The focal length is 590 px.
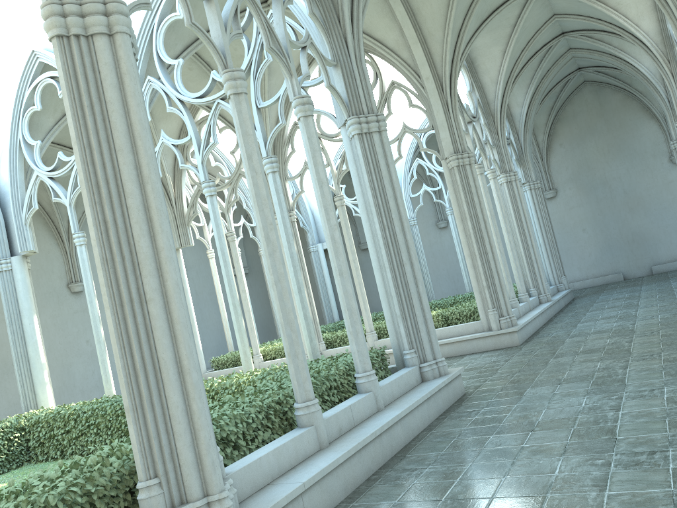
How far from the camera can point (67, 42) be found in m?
4.01

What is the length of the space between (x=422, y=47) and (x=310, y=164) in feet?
21.0

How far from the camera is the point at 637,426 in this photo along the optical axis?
5095 millimetres

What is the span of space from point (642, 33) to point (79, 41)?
562 inches

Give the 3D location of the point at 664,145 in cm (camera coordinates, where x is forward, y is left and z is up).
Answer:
(2160, -1200, 401)

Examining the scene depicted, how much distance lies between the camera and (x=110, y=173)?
13.0 ft

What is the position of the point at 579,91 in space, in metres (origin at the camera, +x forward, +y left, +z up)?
(22.89, -9.41, 6.34)

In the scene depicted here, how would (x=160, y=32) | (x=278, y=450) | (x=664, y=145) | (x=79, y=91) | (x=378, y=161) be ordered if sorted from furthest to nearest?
(x=664, y=145) → (x=160, y=32) → (x=378, y=161) → (x=278, y=450) → (x=79, y=91)

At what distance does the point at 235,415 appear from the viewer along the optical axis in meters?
5.16

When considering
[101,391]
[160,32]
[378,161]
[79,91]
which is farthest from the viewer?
[101,391]

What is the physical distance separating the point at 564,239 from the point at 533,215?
4.92 meters

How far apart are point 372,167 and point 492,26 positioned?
885 cm

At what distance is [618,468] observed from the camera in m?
4.26

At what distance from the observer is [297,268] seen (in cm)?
895

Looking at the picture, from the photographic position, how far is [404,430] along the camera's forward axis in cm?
628

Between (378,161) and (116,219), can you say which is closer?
(116,219)

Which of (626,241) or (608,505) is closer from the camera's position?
(608,505)

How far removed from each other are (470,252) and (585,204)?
1288 cm

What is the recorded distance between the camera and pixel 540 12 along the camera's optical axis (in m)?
15.1

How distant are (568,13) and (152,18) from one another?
11.0 metres

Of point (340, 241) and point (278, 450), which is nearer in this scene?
point (278, 450)

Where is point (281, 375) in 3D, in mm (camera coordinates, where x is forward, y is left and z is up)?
(7845, 756, -1623)

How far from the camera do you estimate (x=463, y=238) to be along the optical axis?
12.3 meters
